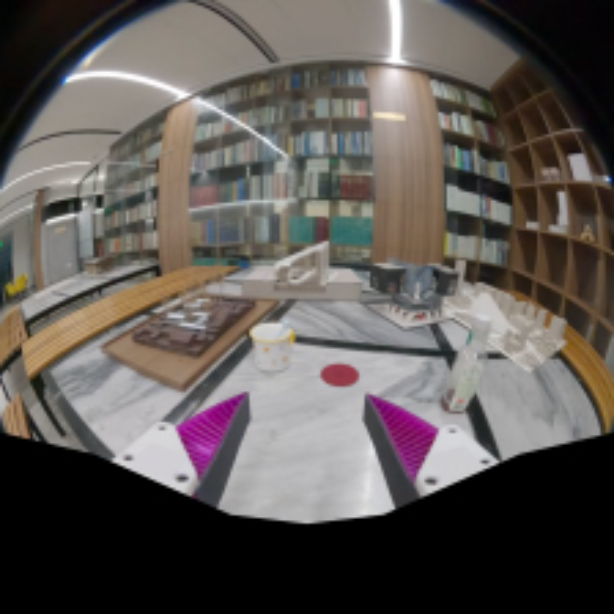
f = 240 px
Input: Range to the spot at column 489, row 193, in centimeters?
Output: Looks like 202.6 cm.
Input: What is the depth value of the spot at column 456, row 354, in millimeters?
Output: 603 mm, roughly.
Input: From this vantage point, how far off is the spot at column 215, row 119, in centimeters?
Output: Close to 215.6 cm.
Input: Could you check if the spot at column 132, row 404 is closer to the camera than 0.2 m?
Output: no
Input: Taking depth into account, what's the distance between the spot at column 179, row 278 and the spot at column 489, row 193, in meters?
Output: Just about 3.508 m.
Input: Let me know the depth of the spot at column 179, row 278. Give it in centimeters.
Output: Around 177.8 cm.
